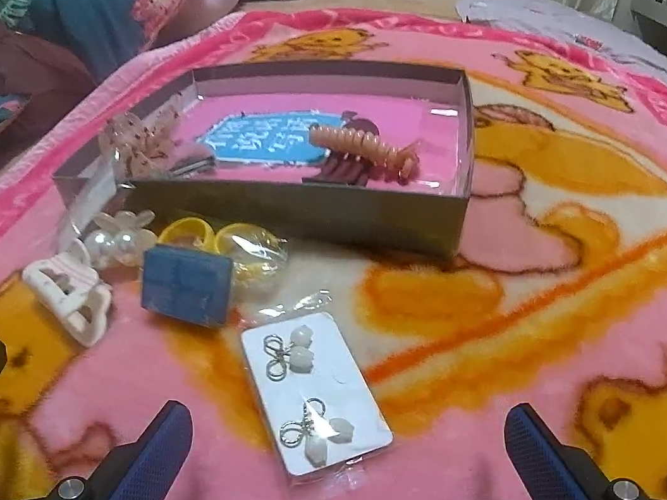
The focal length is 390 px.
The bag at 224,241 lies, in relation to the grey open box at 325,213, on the left side of it in the image.
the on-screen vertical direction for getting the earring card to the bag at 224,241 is up
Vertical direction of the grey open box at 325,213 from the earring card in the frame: up
